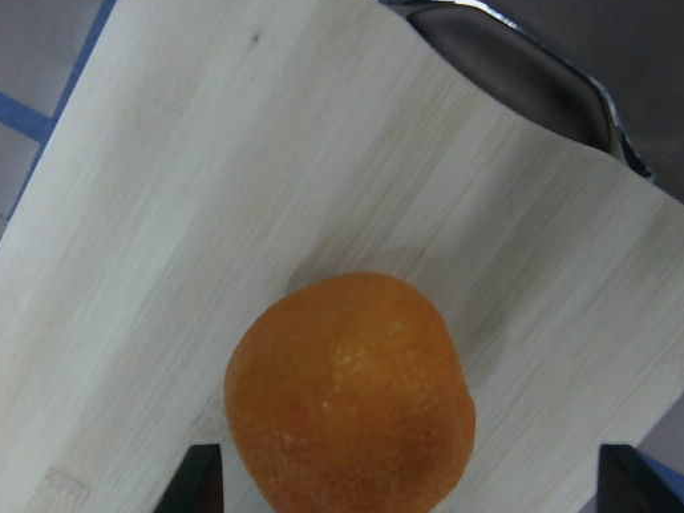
For the orange seen at (351, 407), give the up-or-down offset from the gripper's boresight in the wrist image. (Unit: centimeters) Just the number. Positive means down.
-1.5
Left or right: where is the orange seen at (351, 407) relative to the jaws?
left
I'd like the distance from the camera to the orange seen at (351, 407). (Unit: centimeters) Just the number.
15.7
